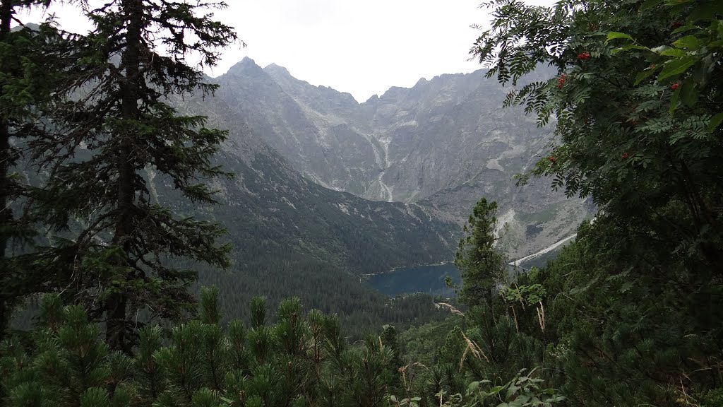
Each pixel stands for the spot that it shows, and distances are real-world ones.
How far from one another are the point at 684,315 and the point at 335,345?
3.72 meters

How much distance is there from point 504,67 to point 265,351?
14.4 ft

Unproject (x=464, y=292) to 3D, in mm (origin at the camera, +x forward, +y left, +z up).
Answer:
(22719, -6908, -5959)

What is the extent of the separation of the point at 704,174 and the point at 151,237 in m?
9.23

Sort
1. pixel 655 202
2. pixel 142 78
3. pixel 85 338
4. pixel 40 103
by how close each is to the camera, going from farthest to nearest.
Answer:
pixel 142 78
pixel 40 103
pixel 655 202
pixel 85 338

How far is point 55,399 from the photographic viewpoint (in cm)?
251

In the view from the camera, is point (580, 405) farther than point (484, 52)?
No

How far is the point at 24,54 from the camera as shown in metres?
6.88

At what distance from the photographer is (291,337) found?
312 cm

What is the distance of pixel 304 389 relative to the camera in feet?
9.78

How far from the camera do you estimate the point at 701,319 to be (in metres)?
3.27

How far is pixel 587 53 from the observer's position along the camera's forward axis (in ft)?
12.3

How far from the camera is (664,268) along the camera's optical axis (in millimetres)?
3805

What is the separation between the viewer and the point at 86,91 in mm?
7809

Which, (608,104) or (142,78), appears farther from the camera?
(142,78)

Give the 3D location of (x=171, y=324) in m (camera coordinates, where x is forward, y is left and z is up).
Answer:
(7.06, 3.98, -2.53)

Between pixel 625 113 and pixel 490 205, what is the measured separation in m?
19.1

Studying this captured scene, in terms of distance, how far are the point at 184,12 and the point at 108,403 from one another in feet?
27.7

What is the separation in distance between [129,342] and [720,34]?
9.33 metres

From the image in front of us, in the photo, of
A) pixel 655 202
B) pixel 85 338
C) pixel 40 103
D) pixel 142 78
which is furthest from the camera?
pixel 142 78

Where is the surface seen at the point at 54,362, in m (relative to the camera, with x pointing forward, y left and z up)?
(2.63, 2.39, -1.24)

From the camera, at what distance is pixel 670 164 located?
11.0 ft
